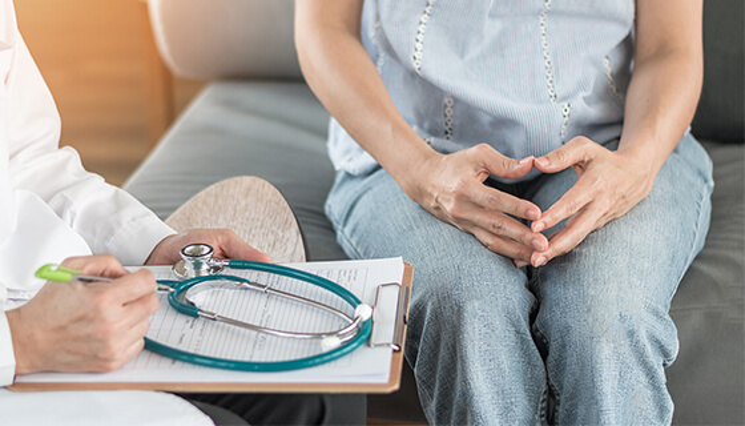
Question: depth of the teal stethoscope
(in inches)
Answer: 41.3 in

Question: Need depth of the surface at (x=526, y=364) from the camera. (in inches)
Answer: 45.3 in

Question: Tell me how far it is between the teal stethoscope at (x=212, y=270) and the printed form at (x=264, y=317). (in inches)
Answer: 2.9 in

Question: Depth to the printed form, please. (in inches)
Answer: 39.5 in

Question: Quick check: how far is the surface at (x=657, y=120) from the clipboard at (x=260, y=386) (inches)?
Answer: 23.1 in

Question: What distance separates the clipboard from the camera (inches)?
Answer: 36.2 in

Question: How far off is the surface at (x=657, y=120) from whoever took this picture (inches)?
Answer: 51.2 in

Question: is the surface at (x=456, y=36) more distant from the lens than the surface at (x=36, y=228)
Answer: yep

